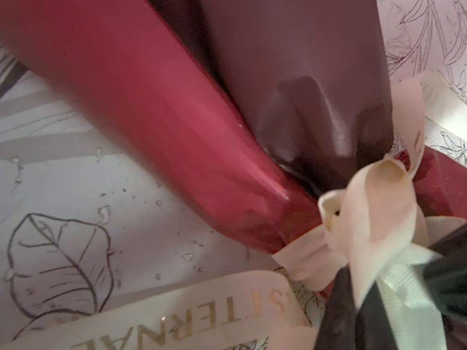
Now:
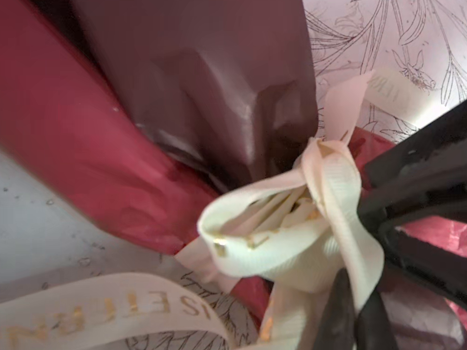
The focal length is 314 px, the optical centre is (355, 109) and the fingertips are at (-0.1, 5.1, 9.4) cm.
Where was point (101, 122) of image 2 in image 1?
[231, 137]
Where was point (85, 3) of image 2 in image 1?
[224, 39]
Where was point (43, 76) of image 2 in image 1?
[189, 99]
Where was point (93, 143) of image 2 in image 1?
[225, 155]
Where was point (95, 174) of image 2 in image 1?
[222, 180]
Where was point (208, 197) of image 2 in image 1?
[309, 201]
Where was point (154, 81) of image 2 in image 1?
[278, 103]
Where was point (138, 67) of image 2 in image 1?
[266, 92]
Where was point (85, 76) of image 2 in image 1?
[219, 99]
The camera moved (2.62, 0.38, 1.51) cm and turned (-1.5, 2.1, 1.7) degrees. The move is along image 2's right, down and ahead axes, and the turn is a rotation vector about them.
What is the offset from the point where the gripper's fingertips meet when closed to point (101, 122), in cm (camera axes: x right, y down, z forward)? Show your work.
Match in image 1: (231, 137)
Lens distortion: small
With the camera's turn undone = (231, 137) rotated by (1.5, -2.1, -1.7) degrees = (219, 133)
Disparity in x = 219 − 101 = 118 px
Pixels from centre = 219 − 355 = -136 px
Depth = (focal length × move right − pixels from centre × move ahead) / disparity = (314 × 2.62 − (-136) × 1.51) / 118 = (822.68 − (-205.36)) / 118 = 1028.04 / 118 = 8.7 cm
Right of the camera = (x − centre x) × depth / focal length = (101 − 355) × 8.7 / 314 = -7.0 cm
Down from the camera = (y − centre y) × depth / focal length = (122 − 109) × 8.7 / 314 = 0.4 cm
Offset = (right, down, depth) − fingertips = (-7.0, 0.4, 8.7) − (-0.1, 5.1, 9.4) = (-6.9, -4.7, -0.7) cm
If I closed now, would that point be between the fingertips? no
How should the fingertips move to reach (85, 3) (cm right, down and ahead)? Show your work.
Match in image 1: (224, 39)
Lens distortion: small
With the camera's turn undone = (224, 39) rotated by (1.5, -2.1, -1.7) degrees = (207, 33)
Disparity in x = 207 − 85 = 122 px
Pixels from centre = 207 − 355 = -148 px
Depth = (focal length × move right − pixels from centre × move ahead) / disparity = (314 × 2.62 − (-148) × 1.51) / 122 = (822.68 − (-223.48)) / 122 = 1046.16 / 122 = 8.6 cm
Right of the camera ≈ -7.4 cm
Down from the camera ≈ -2.7 cm
Offset = (right, down, depth) − fingertips = (-7.4, -2.7, 8.6) − (-0.1, 5.1, 9.4) = (-7.3, -7.8, -0.8) cm
If I closed now, would that point be between the fingertips? no
